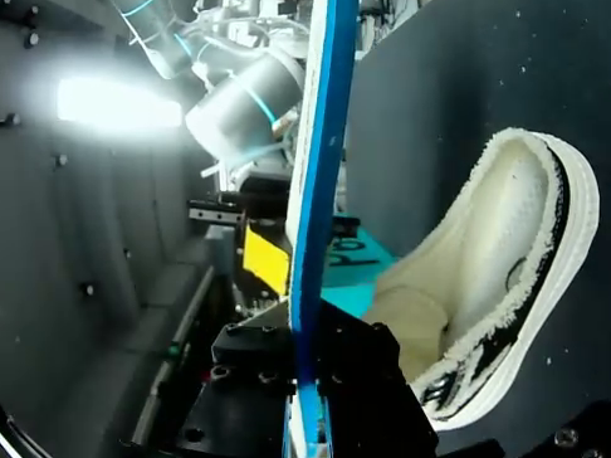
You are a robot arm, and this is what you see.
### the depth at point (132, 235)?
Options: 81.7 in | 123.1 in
123.1 in

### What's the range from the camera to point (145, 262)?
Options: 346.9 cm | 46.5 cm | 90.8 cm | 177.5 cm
346.9 cm

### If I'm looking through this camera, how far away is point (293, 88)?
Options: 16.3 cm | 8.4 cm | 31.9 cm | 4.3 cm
31.9 cm

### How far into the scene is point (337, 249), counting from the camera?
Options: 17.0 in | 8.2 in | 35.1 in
17.0 in

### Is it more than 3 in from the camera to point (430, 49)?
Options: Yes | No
Yes

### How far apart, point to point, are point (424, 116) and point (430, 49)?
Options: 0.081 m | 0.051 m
0.081 m

